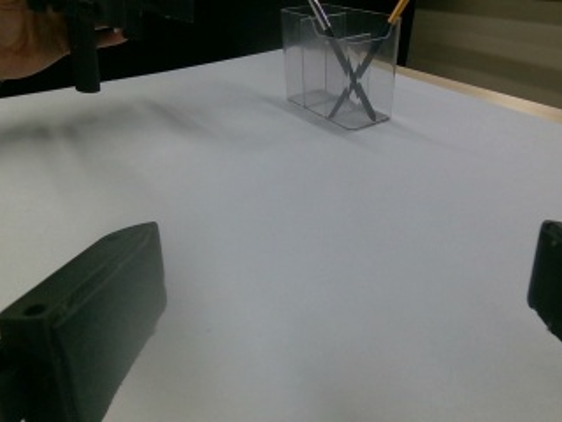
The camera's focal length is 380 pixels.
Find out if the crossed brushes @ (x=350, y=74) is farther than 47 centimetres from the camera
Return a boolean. false
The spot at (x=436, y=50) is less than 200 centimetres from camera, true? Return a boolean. true
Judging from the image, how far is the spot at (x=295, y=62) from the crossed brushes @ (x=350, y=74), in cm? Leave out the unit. 8.0
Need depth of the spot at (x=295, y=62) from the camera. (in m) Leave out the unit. 0.419
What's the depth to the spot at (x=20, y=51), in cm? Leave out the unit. 38.2
